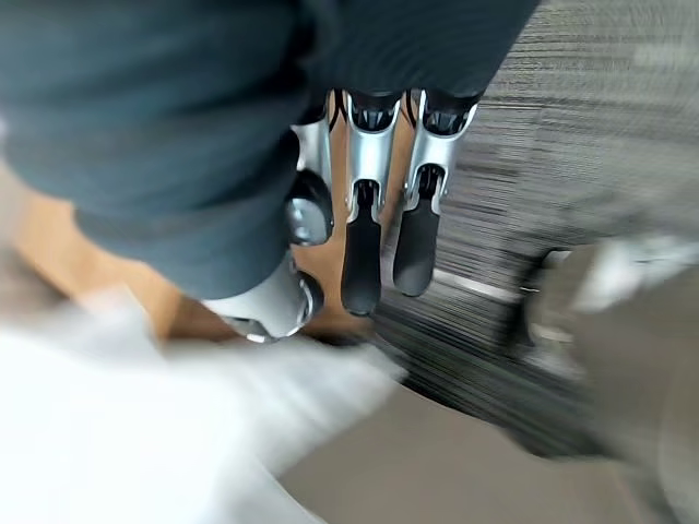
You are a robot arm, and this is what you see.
Q1. What's the z-distance of pixel [265, 304] from the camera in centimetres?
A1. From where the picture was taken, pixel [265, 304] is about 8.8 cm away.

Q2. Estimate how far from the lens pixel [258, 215] is. Give it in centimetres.
A2. Along the camera's viewing axis, pixel [258, 215] is 6.6 cm out.

Q3. Tell me how far into the scene pixel [460, 277] sits, measured from the camera. Give it in centimetres.
A3. From the lens, pixel [460, 277] is about 72.7 cm away.

Q4. How far does pixel [265, 304] sit from pixel [648, 156] in centimetres?
A4. Pixel [265, 304] lies at a distance from pixel [648, 156] of about 75.4 cm.

Q5. Distance from pixel [619, 192] to pixel [206, 151] in centimetres?
A5. Taking depth into account, pixel [206, 151] and pixel [619, 192] are 75.0 cm apart.

